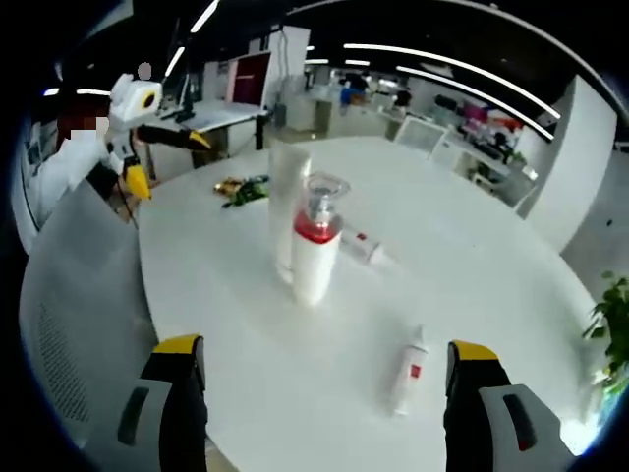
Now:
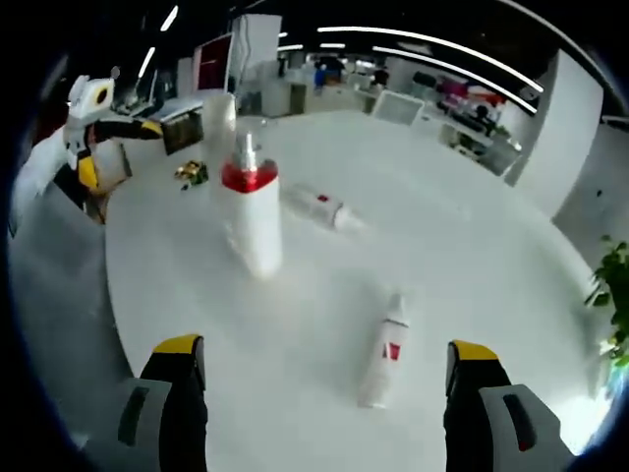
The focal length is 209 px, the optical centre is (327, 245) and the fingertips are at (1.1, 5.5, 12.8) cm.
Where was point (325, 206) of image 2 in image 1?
[363, 244]
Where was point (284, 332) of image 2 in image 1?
[325, 355]
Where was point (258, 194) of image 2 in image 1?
[326, 245]
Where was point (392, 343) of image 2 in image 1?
[414, 365]
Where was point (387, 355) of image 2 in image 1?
[409, 374]
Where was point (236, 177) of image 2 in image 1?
[309, 229]
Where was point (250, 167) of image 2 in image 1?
[322, 223]
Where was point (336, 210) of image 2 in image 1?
[373, 250]
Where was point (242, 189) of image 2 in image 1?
[313, 240]
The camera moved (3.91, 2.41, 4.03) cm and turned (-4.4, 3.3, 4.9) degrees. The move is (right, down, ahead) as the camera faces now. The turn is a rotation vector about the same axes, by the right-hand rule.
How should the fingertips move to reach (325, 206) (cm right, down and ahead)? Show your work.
Same point in image 1: (363, 244)
Lens distortion: small
Without the rotation = (363, 244) rotated by (4.4, -3.3, -4.9) degrees = (350, 225)
Shift in x = 350 - 325 = 25 px
Pixels from centre = 350 - 327 = 23 px
Depth = (focal length * move right - pixels from centre * move ahead) / shift = (209 * 3.91 - 23 * 4.03) / 25 = (817.19 - 92.69) / 25 = 724.5 / 25 = 29.0 cm
Right of the camera ≈ -0.2 cm
Down from the camera ≈ -5.6 cm
From the fingertips = (right, down, depth) - fingertips = (-0.2, -5.6, 29.0) - (1.1, 5.5, 12.8) = (-1.3, -11.1, 16.2) cm
Between the fingers? no
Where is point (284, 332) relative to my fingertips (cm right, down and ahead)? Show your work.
Same point in image 1: (325, 355)
Lens distortion: too large to triangulate
Depth ≈ 18.8 cm
Right of the camera ≈ -4.2 cm
Down from the camera ≈ 8.5 cm
From the fingertips = (right, down, depth) - fingertips = (-4.2, 8.5, 18.8) - (1.1, 5.5, 12.8) = (-5.3, 3.0, 6.0) cm
Between the fingers? no
